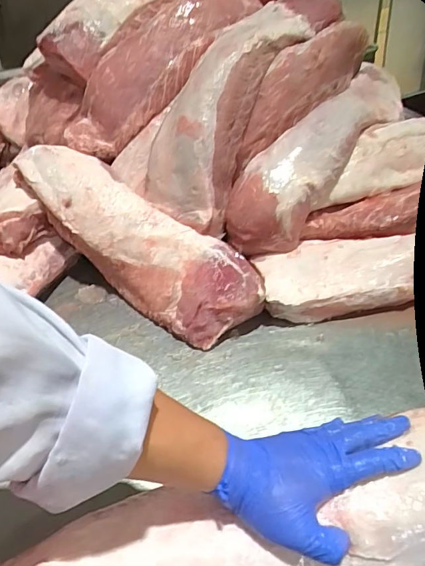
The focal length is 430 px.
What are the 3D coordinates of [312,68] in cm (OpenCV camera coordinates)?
(15.4, -33.2, 66.8)

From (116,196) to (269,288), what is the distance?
0.271 meters

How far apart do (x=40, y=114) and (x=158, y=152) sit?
32.3cm

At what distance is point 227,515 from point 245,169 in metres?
0.457

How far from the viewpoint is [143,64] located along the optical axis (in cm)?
69.7

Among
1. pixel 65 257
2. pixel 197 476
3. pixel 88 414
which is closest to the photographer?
pixel 88 414

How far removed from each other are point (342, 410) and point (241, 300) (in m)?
0.179

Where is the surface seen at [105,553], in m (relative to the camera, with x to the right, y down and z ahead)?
(-0.083, 0.208, 0.337)

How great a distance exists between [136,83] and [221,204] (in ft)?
0.828

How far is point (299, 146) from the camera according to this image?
24.89 inches

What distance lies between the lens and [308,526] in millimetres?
325

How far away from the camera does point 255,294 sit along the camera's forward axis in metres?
0.565

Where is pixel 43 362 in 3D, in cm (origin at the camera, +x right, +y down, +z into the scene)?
(-10.1, 4.7, 26.1)

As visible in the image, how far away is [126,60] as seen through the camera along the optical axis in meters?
0.700

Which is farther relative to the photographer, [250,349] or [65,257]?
[65,257]

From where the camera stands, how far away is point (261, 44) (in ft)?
2.114

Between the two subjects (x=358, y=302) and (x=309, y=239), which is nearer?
(x=358, y=302)

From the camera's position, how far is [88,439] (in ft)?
0.895

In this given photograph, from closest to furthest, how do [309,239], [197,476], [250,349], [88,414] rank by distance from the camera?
[88,414] → [197,476] → [250,349] → [309,239]

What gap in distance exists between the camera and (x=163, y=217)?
65.2cm

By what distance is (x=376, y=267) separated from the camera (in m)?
0.602

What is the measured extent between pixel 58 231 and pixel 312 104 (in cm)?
44.3

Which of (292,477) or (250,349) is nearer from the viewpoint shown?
(292,477)
